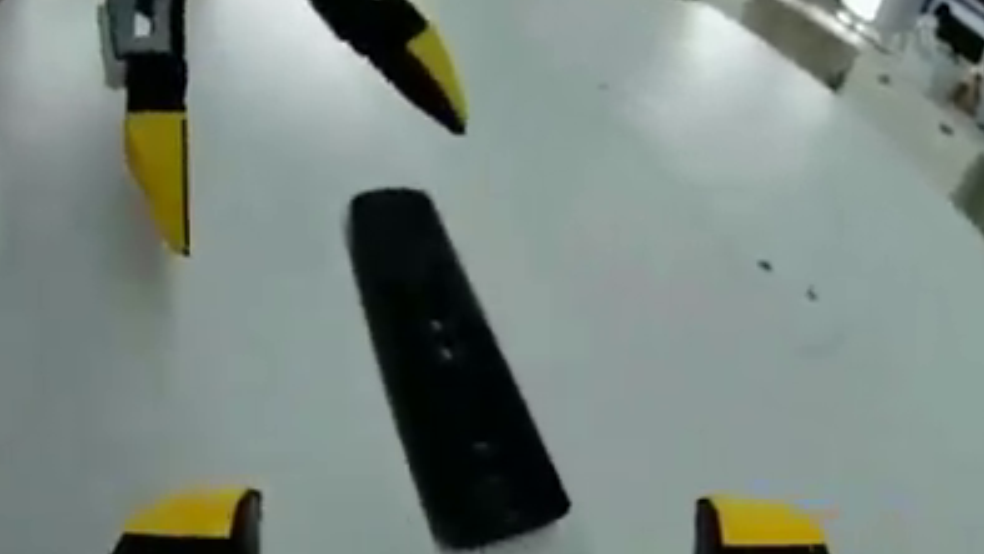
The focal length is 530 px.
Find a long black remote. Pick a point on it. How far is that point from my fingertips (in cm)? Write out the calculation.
Where the fingertips would meet: pixel (517, 456), depth ≈ 12.8 cm
Long black remote: pixel (488, 485), depth ≈ 14.2 cm
Forward = object depth − fingertip depth = 14.2 − 12.8 = 1.4 cm
Right of the fingertips ≈ -0.7 cm
Down from the fingertips ≈ 1.5 cm
Distance = √(forward² + right² + down²) = √(1.4² + (-0.7)² + 1.5²) = 2.2 cm
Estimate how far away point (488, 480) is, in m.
0.143
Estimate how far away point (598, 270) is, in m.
0.239
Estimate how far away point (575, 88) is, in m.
0.394
